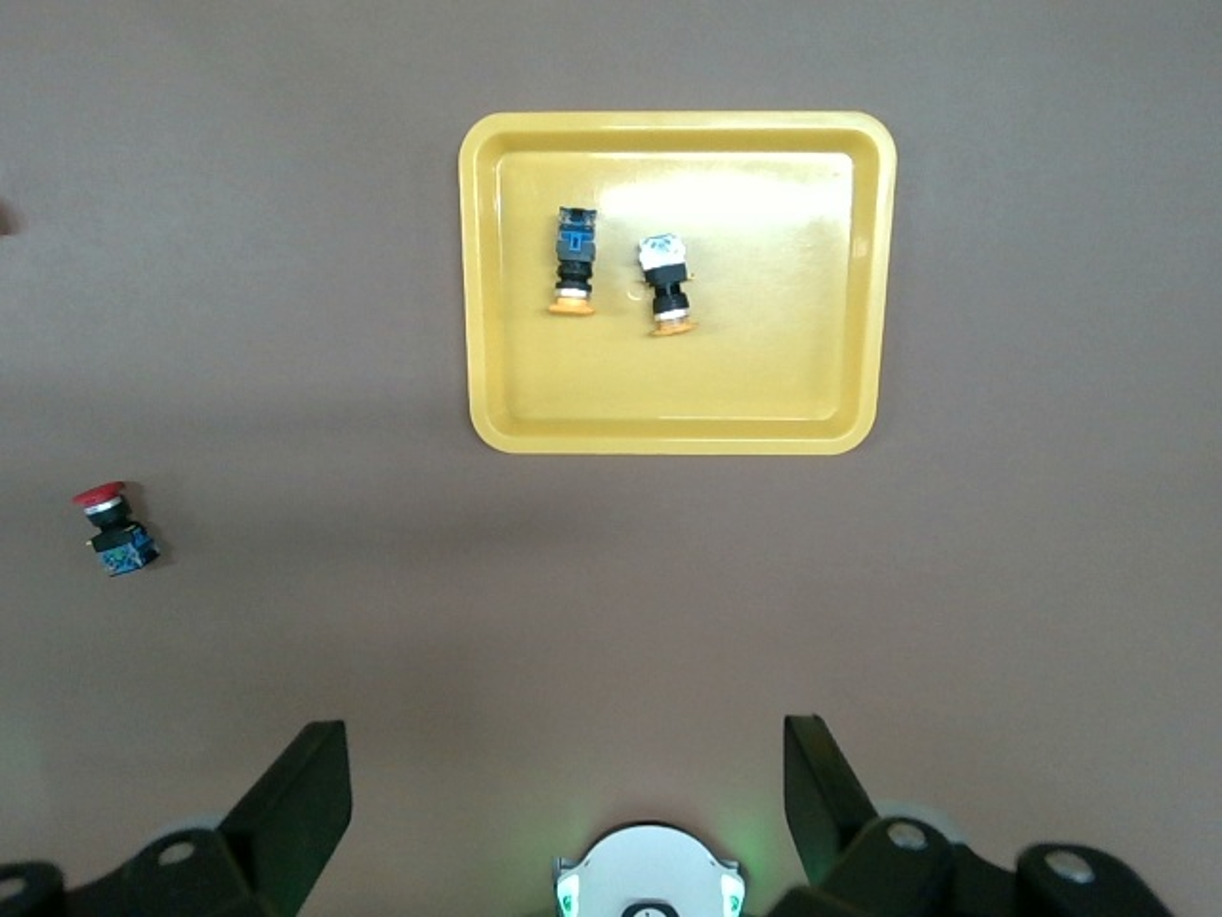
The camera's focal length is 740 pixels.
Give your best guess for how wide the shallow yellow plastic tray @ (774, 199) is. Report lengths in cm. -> 33.3
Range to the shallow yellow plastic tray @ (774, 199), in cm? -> 58.8
